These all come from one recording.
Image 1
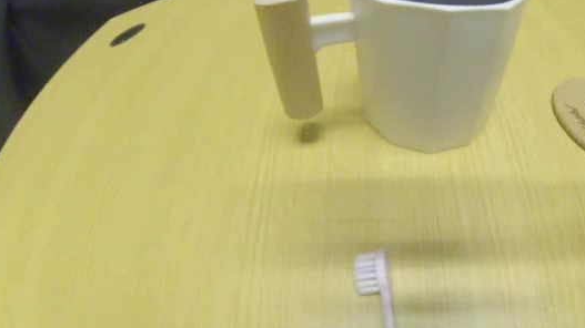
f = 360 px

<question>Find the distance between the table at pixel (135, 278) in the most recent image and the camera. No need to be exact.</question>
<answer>The camera is 19 cm from the table at pixel (135, 278) in the most recent image.</answer>
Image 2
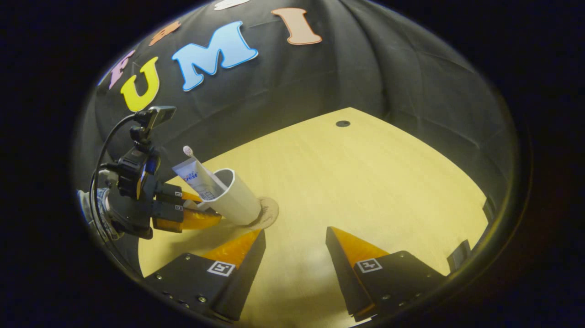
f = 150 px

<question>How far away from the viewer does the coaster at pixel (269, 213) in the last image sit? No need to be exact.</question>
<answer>28 cm, roughly.</answer>
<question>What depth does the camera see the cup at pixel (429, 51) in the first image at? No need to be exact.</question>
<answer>About 14 cm from the camera.</answer>
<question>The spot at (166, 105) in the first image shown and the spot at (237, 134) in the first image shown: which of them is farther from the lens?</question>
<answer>I think the spot at (166, 105) in the first image shown.</answer>
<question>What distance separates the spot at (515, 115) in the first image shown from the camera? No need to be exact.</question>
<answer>The camera is 20 cm from the spot at (515, 115) in the first image shown.</answer>
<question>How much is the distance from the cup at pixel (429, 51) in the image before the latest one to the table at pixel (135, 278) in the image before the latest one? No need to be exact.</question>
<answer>Close to 21 cm.</answer>
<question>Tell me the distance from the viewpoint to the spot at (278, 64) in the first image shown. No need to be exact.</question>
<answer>17 cm, roughly.</answer>
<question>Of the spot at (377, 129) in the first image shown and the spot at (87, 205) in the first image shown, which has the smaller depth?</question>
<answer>the spot at (377, 129) in the first image shown</answer>
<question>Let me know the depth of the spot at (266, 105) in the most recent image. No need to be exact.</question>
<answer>Depth: 55 cm.</answer>
